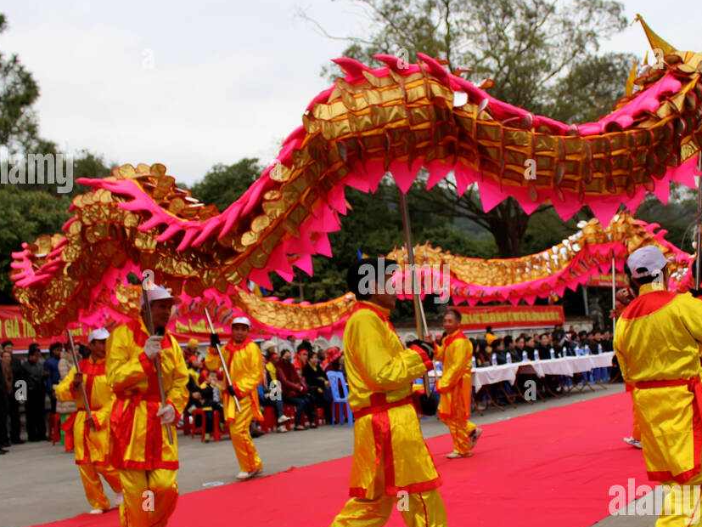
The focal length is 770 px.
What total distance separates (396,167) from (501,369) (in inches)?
367

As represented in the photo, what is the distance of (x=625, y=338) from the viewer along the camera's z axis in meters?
3.68

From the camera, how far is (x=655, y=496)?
5153 millimetres

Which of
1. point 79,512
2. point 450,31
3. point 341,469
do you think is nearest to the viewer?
point 79,512

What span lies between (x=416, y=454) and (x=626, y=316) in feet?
4.05

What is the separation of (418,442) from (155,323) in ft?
6.72

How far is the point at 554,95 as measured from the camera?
1002 inches

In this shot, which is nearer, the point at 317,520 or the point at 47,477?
the point at 317,520

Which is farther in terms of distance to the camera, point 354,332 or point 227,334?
point 227,334

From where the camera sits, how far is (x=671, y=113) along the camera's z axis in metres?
3.86

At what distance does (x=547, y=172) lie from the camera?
3732 mm

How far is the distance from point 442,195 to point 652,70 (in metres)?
22.5

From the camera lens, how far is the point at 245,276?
13.8ft

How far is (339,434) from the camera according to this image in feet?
35.8

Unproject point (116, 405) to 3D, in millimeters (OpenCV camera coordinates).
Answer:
(-1437, 873, 4786)

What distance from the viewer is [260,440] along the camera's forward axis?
10.8 meters

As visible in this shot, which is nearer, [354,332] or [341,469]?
[354,332]

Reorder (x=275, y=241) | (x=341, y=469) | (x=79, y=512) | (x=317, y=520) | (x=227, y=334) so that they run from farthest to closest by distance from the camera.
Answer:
1. (x=227, y=334)
2. (x=341, y=469)
3. (x=79, y=512)
4. (x=317, y=520)
5. (x=275, y=241)

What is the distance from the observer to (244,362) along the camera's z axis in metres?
8.18

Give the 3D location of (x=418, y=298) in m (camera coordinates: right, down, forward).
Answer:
(0.32, 0.17, 3.64)

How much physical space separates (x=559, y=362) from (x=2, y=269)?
10.2 m

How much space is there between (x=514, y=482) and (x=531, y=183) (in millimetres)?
3349

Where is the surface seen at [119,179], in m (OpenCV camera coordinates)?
(-1.53, -0.55, 5.26)
